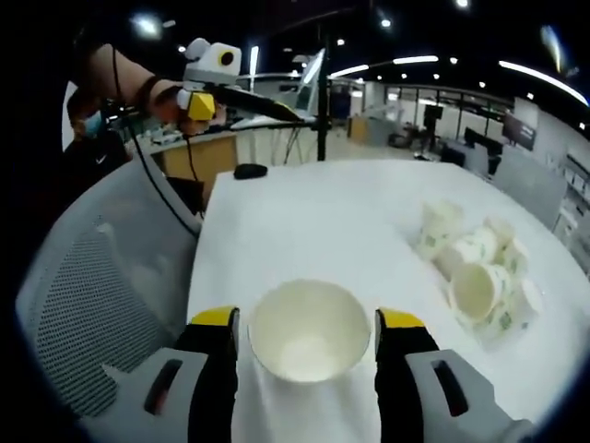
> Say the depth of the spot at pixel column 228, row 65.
approximately 21.0 centimetres
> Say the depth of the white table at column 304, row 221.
approximately 33.7 centimetres
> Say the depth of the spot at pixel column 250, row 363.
approximately 14.1 centimetres
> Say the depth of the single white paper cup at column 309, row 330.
approximately 9.7 centimetres
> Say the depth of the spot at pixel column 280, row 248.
approximately 27.7 centimetres
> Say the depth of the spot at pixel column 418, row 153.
approximately 436.1 centimetres
